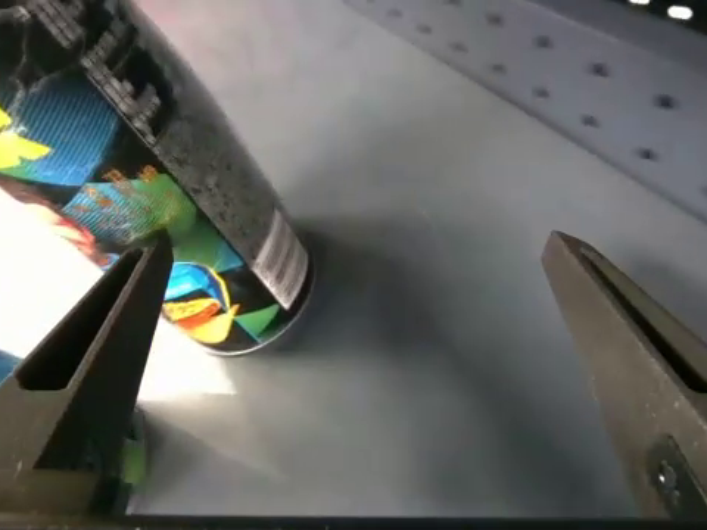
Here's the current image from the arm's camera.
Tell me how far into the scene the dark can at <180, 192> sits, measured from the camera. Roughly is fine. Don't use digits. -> One hundred twenty-one millimetres
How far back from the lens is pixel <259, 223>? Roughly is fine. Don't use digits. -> One hundred fifty-six millimetres
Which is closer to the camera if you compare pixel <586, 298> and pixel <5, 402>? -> Pixel <5, 402>
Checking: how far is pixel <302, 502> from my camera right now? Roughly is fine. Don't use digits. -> One hundred sixty millimetres
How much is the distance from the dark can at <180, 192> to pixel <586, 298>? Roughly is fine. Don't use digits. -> Ninety-eight millimetres
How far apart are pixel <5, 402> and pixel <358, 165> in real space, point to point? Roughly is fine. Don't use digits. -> One hundred eighty millimetres
